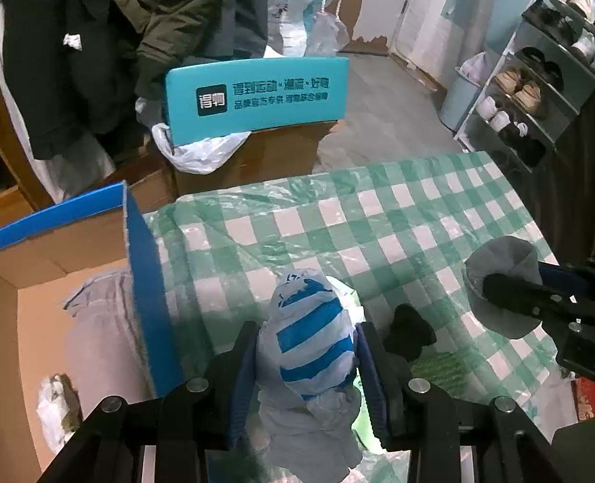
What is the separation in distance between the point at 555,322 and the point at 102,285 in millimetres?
313

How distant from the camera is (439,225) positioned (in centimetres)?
40.1

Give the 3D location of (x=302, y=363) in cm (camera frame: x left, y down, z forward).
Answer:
(-0.1, 4.0, 9.1)

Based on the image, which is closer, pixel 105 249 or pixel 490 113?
pixel 105 249

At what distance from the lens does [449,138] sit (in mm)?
1194

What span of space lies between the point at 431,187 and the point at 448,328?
0.222 m

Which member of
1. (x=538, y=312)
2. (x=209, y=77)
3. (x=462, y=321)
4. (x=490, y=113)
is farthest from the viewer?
(x=490, y=113)

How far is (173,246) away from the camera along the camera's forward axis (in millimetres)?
304

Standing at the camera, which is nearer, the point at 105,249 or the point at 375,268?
the point at 105,249

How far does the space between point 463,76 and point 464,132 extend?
270 millimetres

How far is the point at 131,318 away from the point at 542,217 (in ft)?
3.534

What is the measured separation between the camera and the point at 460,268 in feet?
1.225

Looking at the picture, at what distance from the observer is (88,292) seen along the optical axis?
8.22 inches

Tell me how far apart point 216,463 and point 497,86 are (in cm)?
139.4

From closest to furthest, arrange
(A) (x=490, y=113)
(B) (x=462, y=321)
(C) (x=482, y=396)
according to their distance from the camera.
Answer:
(C) (x=482, y=396)
(B) (x=462, y=321)
(A) (x=490, y=113)

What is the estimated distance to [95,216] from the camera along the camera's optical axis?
0.731 feet

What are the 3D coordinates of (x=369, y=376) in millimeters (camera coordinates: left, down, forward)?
(-23, 43, 87)

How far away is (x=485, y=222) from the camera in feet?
1.380

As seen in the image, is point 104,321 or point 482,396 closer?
point 104,321

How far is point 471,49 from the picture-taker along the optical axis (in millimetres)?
1031

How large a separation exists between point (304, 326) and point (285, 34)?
55.0 centimetres

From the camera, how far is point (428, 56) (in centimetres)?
139.2

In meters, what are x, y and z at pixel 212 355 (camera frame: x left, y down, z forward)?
(0.079, 0.105, 0.252)
